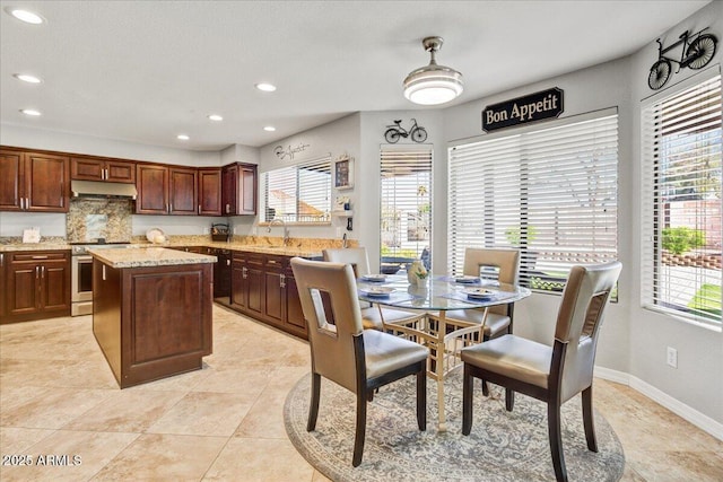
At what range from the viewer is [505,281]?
2.85 m

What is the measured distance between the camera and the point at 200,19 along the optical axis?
2.30 m

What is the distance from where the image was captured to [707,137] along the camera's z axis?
7.37 feet

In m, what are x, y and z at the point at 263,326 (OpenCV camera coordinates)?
(-1.16, 1.02, 4.36)

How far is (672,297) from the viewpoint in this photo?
2.49 meters

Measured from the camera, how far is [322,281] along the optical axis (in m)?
1.81

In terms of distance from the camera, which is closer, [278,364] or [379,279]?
[379,279]

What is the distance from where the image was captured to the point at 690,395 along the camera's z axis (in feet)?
7.48

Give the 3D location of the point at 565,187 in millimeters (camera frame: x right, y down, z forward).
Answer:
(1738, -453, 3119)

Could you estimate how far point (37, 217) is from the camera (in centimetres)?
495

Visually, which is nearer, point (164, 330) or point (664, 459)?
point (664, 459)

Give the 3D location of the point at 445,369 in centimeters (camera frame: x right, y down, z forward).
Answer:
(65, 99, 281)

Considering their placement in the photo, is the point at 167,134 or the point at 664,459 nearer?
the point at 664,459

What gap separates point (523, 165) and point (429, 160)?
98 cm

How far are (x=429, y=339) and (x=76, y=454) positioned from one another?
2.03 m

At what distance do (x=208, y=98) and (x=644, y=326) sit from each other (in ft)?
14.1

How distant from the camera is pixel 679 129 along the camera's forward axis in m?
2.43

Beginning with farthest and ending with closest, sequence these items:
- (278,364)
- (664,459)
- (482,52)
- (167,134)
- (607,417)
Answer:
1. (167,134)
2. (278,364)
3. (482,52)
4. (607,417)
5. (664,459)

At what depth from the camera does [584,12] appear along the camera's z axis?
222cm

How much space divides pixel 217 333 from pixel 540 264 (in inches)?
134

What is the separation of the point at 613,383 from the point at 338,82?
334 cm

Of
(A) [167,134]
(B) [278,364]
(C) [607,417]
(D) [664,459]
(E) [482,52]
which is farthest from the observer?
(A) [167,134]

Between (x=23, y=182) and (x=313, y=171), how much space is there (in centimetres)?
365
